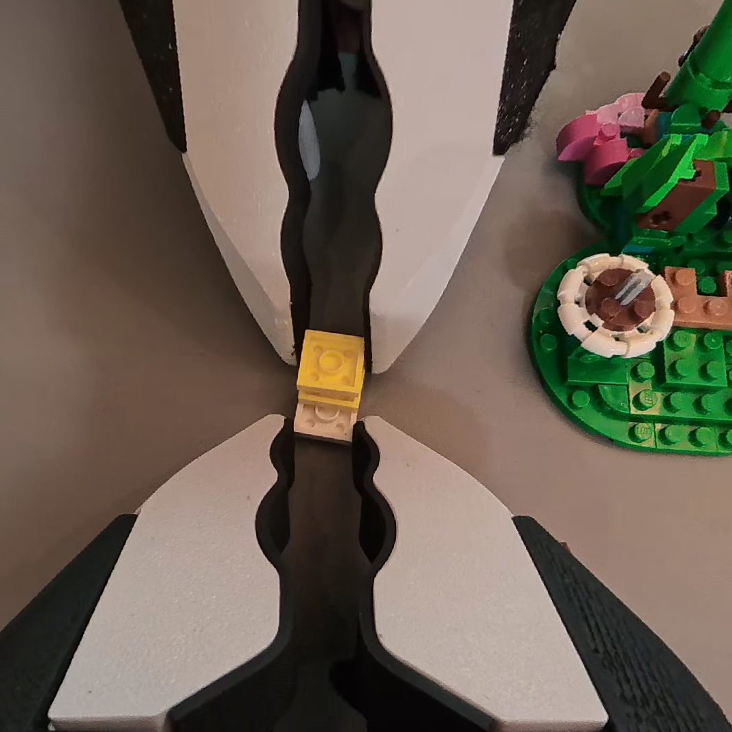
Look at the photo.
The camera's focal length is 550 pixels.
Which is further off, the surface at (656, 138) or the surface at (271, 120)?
surface at (656, 138)
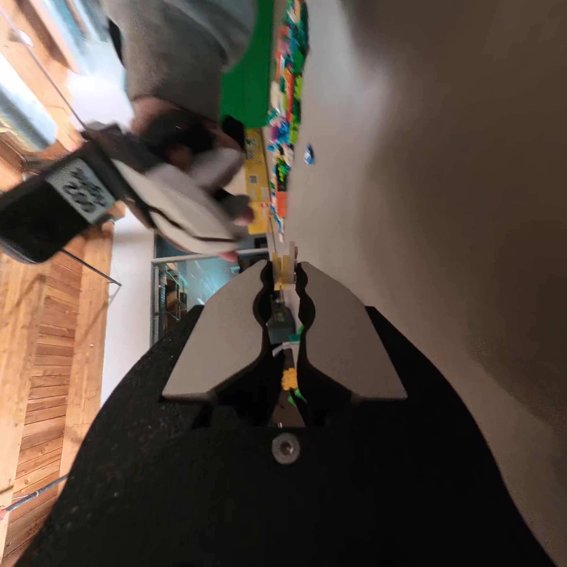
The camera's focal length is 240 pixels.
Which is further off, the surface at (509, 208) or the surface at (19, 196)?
surface at (19, 196)
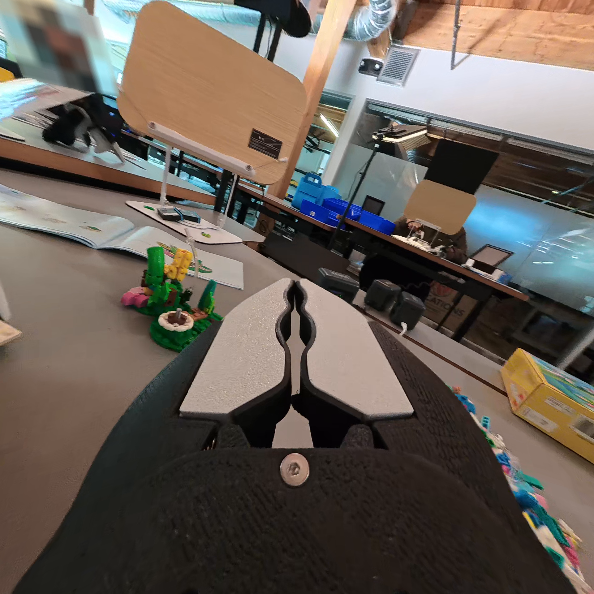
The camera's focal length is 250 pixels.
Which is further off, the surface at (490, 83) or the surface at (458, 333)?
surface at (490, 83)
